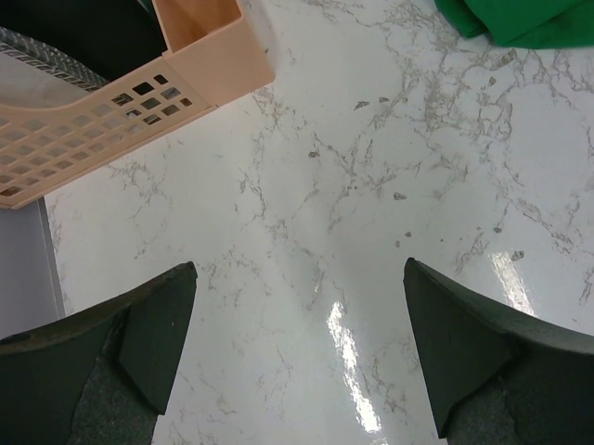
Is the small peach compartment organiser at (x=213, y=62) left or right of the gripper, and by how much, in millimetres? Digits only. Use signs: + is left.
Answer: +70
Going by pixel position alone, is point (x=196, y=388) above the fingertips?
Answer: no
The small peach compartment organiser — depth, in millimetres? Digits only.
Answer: 297
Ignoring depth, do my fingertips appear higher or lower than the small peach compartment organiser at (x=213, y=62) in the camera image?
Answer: lower
